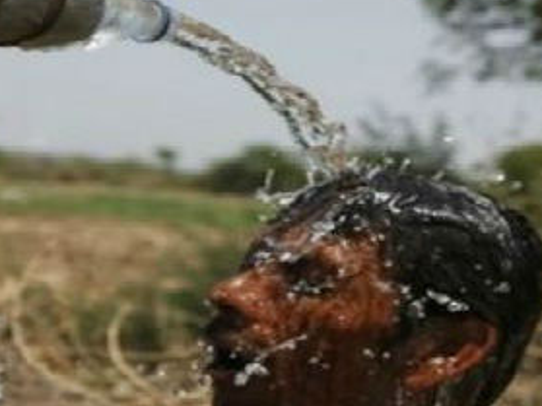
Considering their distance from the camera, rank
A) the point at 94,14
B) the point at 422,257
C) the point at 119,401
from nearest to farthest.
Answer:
the point at 94,14, the point at 422,257, the point at 119,401

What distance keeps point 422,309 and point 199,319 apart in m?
5.62

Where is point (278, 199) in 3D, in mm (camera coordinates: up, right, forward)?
(6, 11, 2758)

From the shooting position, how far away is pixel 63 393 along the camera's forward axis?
6.55m

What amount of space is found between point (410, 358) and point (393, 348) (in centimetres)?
3

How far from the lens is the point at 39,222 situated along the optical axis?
17.6 metres

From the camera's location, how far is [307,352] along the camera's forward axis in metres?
2.50

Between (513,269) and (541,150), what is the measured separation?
6650mm

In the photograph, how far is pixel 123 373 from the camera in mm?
6631

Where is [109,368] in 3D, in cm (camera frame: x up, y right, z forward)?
(-65, -63, 738)

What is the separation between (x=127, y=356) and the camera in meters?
7.47

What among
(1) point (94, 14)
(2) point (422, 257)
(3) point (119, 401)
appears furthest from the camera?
(3) point (119, 401)

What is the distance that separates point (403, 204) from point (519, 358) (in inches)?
12.1

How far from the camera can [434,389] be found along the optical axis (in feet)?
8.35

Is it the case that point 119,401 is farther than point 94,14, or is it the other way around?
point 119,401

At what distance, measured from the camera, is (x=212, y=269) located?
339 inches

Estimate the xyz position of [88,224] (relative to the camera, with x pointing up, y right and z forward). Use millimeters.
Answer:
(-200, -1715, 17695)

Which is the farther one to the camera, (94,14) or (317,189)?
(317,189)

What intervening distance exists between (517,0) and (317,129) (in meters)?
11.1

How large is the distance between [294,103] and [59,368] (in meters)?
4.38

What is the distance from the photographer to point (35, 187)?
86.5 ft

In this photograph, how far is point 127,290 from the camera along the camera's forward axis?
8.77 metres

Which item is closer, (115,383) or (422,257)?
(422,257)
